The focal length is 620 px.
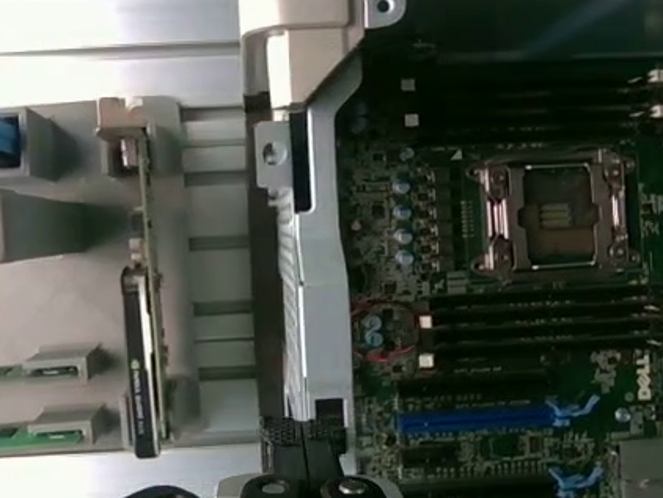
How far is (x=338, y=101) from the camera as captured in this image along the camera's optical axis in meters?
0.229

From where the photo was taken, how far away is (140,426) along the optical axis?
0.972 feet

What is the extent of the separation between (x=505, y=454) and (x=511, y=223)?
0.137 meters

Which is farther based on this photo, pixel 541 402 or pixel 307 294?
pixel 541 402

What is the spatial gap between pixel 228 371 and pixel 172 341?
0.039 m

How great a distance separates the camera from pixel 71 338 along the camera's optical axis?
1.172 feet

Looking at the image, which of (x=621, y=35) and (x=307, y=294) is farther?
(x=621, y=35)

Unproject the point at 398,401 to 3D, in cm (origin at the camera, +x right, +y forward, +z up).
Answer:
(3.8, 37.5, -8.9)

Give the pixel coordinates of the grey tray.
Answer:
(170, 297)

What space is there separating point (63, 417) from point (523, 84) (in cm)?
33.3

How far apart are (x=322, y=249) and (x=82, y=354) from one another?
19.4cm

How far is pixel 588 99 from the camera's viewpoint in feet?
1.243

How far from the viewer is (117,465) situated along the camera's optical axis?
369 millimetres

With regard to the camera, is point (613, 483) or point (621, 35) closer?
point (621, 35)

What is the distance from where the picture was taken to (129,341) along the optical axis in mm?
291

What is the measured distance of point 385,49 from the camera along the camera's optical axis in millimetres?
324

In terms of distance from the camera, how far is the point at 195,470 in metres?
0.375

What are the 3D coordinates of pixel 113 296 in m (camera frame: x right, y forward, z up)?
(-0.129, 0.360, -0.028)
